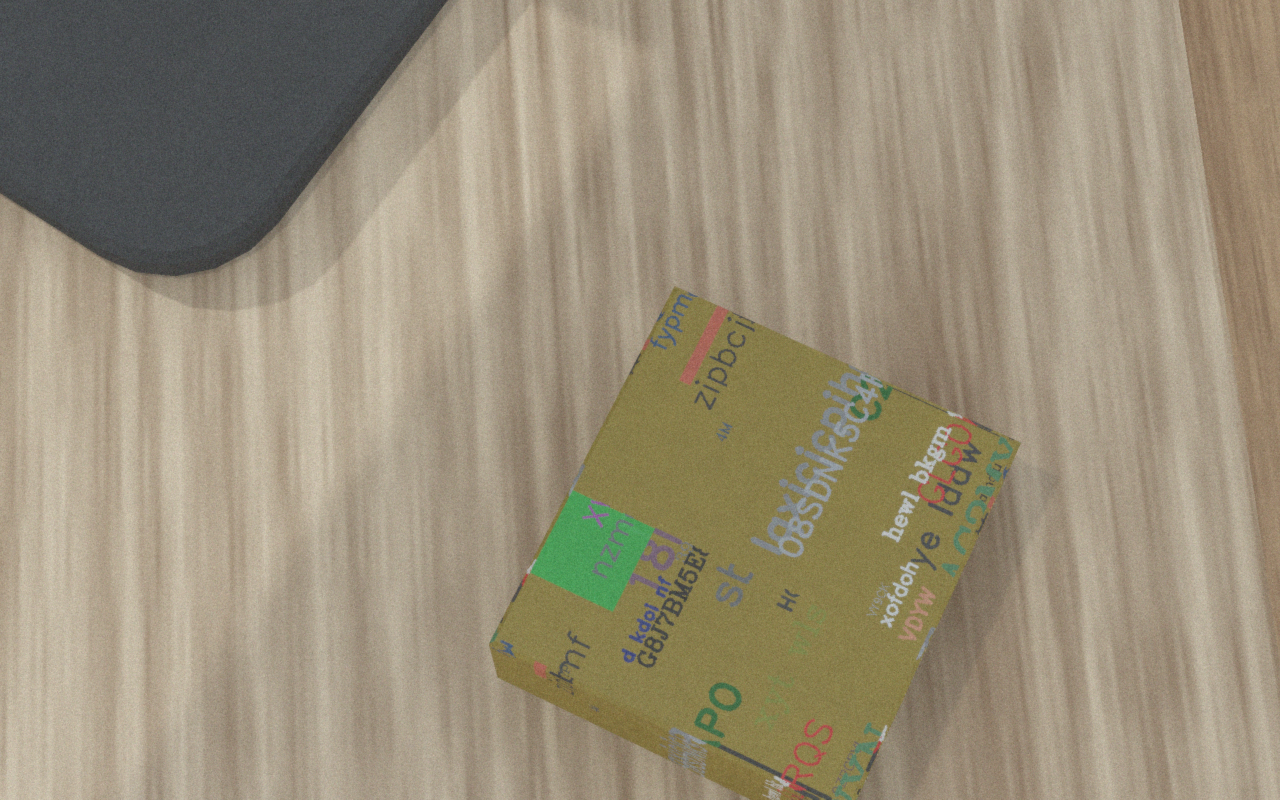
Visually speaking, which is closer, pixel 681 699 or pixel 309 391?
pixel 681 699

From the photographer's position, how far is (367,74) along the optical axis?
511 mm

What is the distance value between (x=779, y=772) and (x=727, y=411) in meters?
0.07

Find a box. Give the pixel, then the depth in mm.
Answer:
(752,557), 457 mm

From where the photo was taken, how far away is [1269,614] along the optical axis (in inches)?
19.06

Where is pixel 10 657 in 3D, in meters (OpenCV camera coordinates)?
(-0.120, 0.049, 0.482)

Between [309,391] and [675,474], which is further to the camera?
[309,391]

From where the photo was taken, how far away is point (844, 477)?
0.46 metres

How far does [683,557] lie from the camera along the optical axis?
45.7 centimetres

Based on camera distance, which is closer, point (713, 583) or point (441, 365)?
point (713, 583)

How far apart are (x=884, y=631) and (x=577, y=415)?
81 millimetres

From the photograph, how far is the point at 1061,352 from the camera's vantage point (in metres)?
0.50

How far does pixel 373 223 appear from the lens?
0.51 m

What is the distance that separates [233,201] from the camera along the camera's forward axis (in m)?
0.50

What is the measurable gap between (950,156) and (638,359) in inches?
3.47

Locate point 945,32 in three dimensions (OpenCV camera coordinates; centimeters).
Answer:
(6.3, -7.6, 52.3)

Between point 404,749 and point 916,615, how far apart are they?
0.10 metres

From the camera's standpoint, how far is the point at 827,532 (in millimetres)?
459
